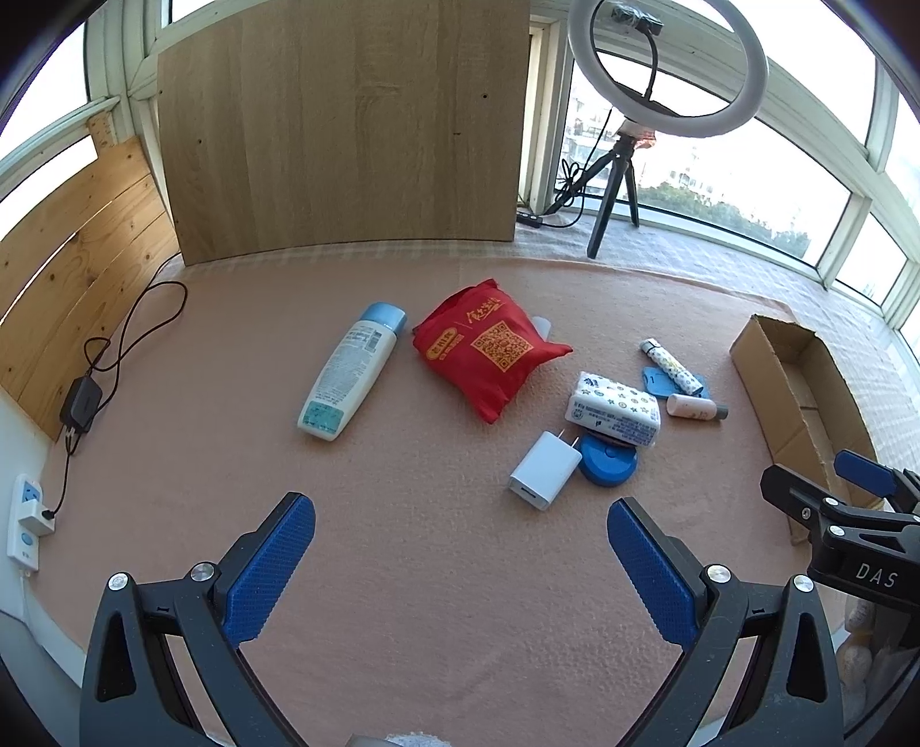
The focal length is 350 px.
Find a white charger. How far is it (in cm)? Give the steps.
Location: (551, 460)
Edges: (526, 454), (565, 483)
Apparent span = √((565 − 526)² + (483 − 454)²) = 49 px
Real span ≈ 3.5 cm
Distance = focal length × real span / apparent span = 350 × 3.5 / 49 = 25.0 cm
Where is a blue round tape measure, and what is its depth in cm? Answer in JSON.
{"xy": [608, 465], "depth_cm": 25.1}
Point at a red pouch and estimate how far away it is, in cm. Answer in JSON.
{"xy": [480, 341], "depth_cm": 27.8}
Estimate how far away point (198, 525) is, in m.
0.22
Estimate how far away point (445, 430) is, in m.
0.28
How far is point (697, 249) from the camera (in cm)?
52.3
